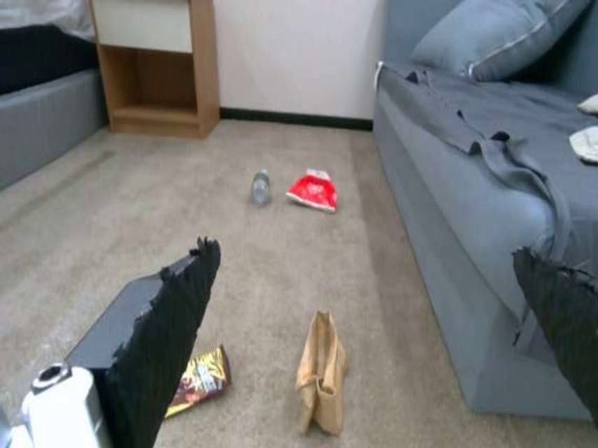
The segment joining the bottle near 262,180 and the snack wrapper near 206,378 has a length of 618 millimetres.
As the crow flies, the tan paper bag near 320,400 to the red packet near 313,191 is 695 millimetres.
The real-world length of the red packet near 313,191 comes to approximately 149 millimetres.
